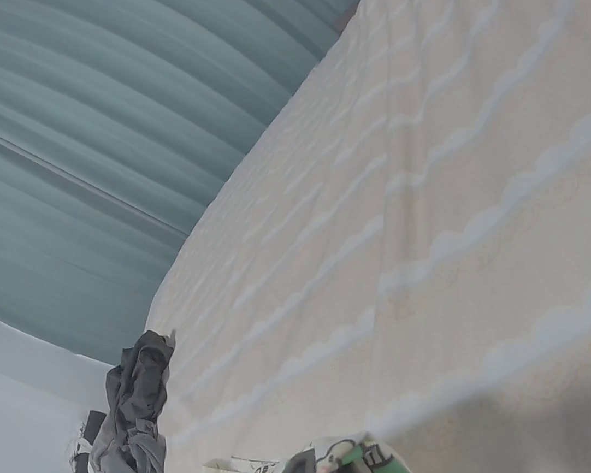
Q: Out of the spot at pixel (112, 177) and the spot at pixel (418, 244), which is closer in?
A: The spot at pixel (418, 244), I think.
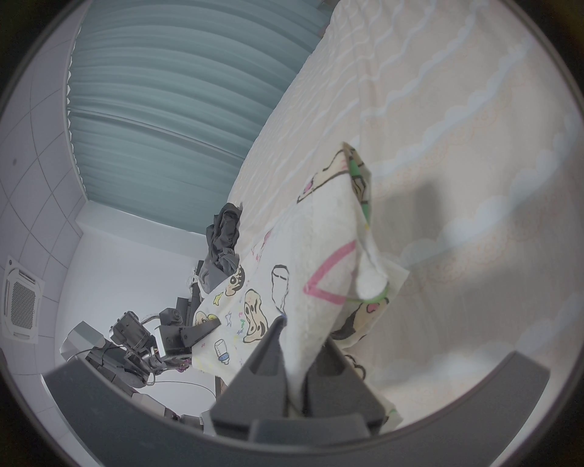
Q: Out of the spot at pixel (222, 332) and the spot at pixel (192, 252), which is closer in?
A: The spot at pixel (222, 332), I think.
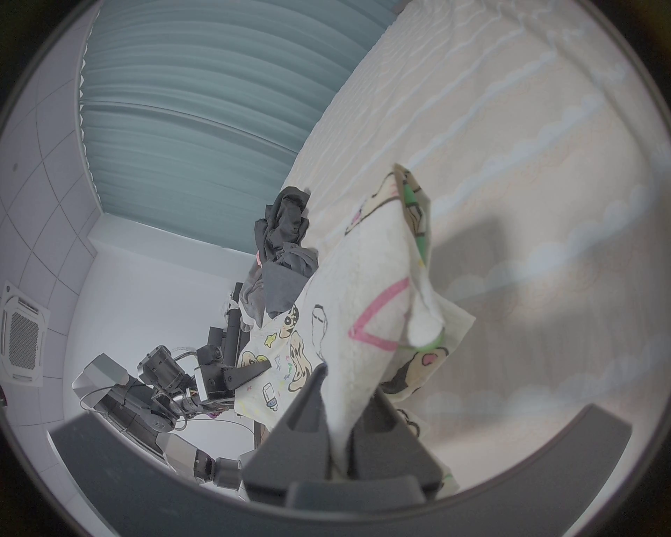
Q: Out of the spot at pixel (302, 194) and the spot at pixel (273, 391), which is closer in?
A: The spot at pixel (273, 391), I think.
